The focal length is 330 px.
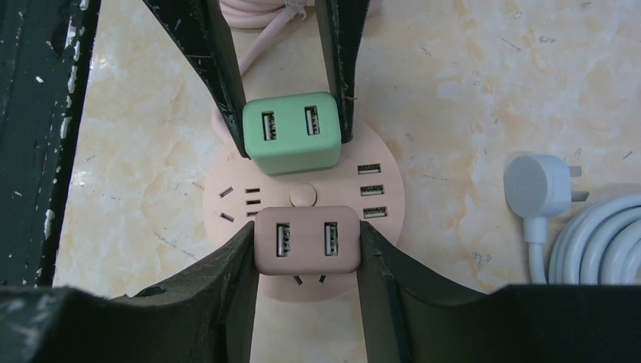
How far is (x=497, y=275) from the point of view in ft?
0.653

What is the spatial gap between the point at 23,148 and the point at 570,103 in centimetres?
36.3

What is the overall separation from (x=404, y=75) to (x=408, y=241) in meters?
0.109

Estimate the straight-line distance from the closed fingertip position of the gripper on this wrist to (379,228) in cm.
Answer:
4.4

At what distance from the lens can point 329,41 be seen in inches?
4.89

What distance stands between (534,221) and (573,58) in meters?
0.121

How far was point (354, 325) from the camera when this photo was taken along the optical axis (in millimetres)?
197

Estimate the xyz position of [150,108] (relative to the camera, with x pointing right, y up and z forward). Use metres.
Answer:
(-0.115, 0.051, 0.219)

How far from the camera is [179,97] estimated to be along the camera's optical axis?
0.219 m

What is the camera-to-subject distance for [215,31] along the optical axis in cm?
11.7

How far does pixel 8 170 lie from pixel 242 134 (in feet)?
0.607

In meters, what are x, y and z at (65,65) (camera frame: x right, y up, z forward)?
(-0.176, 0.082, 0.223)

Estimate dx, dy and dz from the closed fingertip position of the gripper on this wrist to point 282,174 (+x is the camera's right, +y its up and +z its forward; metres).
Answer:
(-0.016, 0.025, 0.021)

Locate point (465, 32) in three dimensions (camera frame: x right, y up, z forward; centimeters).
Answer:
(9.8, 10.3, 22.1)

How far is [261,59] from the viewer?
221mm

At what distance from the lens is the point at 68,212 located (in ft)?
0.691

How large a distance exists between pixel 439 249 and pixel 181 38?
176 millimetres

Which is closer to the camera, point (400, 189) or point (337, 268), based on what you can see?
point (337, 268)

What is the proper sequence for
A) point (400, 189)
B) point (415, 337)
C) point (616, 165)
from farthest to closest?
point (616, 165) > point (400, 189) > point (415, 337)

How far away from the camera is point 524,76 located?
21.6 centimetres

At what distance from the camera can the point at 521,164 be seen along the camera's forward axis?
189mm

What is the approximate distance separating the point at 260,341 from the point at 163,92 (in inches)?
6.83

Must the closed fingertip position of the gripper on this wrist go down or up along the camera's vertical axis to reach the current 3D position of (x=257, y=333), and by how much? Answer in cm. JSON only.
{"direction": "down", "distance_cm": 7.0}

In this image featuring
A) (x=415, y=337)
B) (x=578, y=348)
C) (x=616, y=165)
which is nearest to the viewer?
(x=578, y=348)

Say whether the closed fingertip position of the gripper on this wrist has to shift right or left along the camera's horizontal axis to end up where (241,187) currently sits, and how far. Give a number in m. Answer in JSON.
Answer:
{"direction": "left", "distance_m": 0.040}

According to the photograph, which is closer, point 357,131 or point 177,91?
point 357,131

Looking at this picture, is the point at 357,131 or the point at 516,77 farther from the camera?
the point at 516,77
